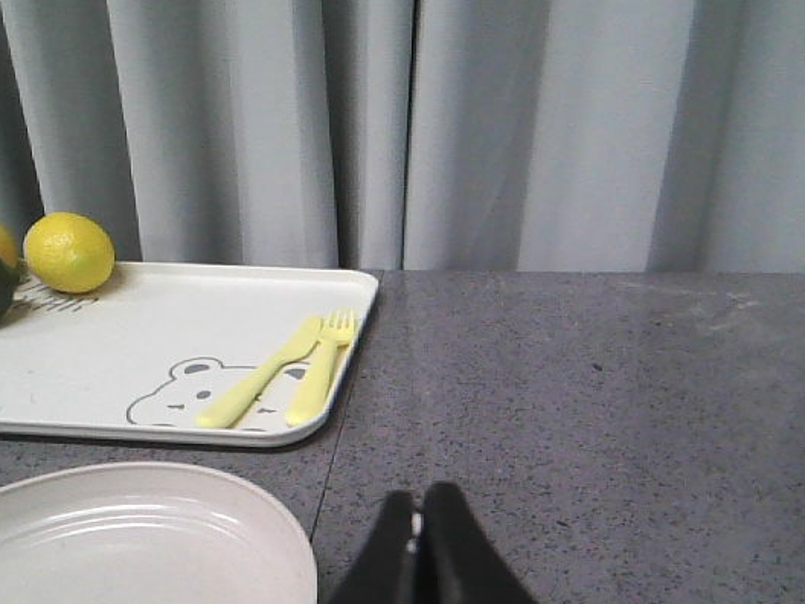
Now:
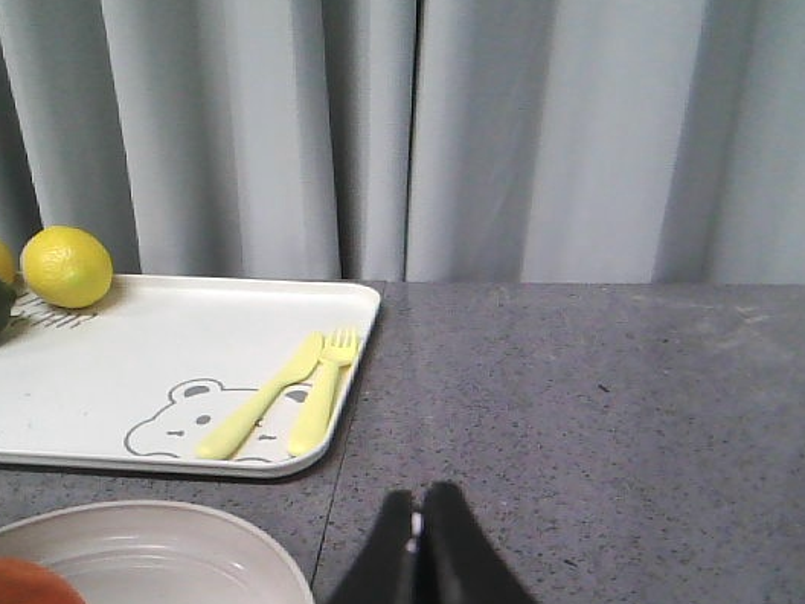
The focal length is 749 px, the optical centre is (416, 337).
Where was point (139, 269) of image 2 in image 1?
[140, 256]
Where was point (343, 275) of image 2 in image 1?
[342, 263]
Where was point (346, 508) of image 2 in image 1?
[344, 475]
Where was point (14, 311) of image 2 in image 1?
[16, 296]
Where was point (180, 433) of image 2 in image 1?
[181, 407]
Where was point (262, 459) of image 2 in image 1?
[261, 430]
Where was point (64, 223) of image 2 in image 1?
[66, 209]
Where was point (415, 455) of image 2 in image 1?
[412, 427]
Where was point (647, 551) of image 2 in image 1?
[638, 513]
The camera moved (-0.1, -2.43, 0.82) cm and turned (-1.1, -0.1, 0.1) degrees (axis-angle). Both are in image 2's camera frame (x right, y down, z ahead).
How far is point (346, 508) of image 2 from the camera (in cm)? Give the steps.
Match in image 1: (344, 475)
Lens distortion: small
With the camera's turn undone = (344, 475) rotated by (1.1, 0.1, -0.1) degrees = (346, 460)
Parallax in y = 460 − 508 = -48 px
Pixels from centre = 460 − 337 = 123 px
Depth = (focal length × move down − pixels from centre × move ahead) ÷ parallax = (749 × (-2.43) − 123 × 0.82) ÷ (-48) = (-1820.07 − 100.86) ÷ (-48) = -1920.93 ÷ (-48) = 40.0 cm
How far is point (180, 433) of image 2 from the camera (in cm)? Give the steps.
Match in image 1: (181, 407)
Lens distortion: small
With the camera's turn undone = (181, 407) rotated by (1.1, 0.1, -0.1) degrees = (183, 393)
Parallax in y = 393 − 433 = -40 px
Pixels from centre = 393 − 337 = 56 px
Depth = (focal length × move down − pixels from centre × move ahead) ÷ parallax = (749 × (-2.43) − 56 × 0.82) ÷ (-40) = (-1820.07 − 45.92) ÷ (-40) = -1865.99 ÷ (-40) = 46.6 cm
